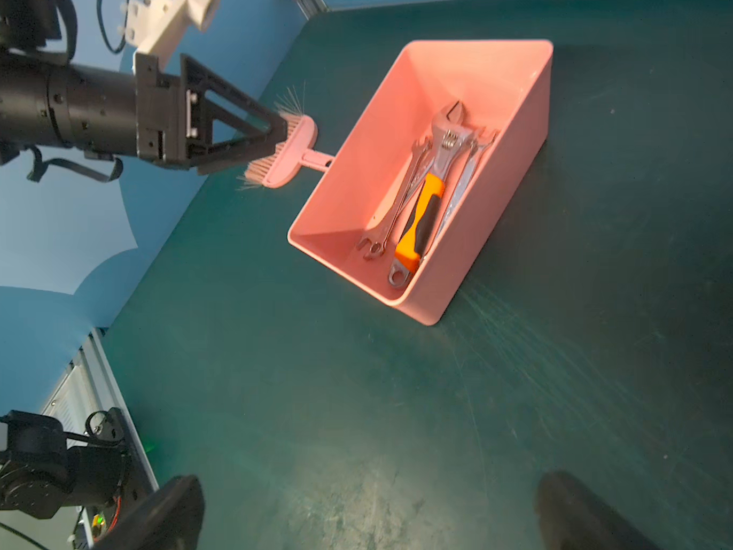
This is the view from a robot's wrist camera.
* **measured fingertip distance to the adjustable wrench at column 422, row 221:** 30.2 centimeters
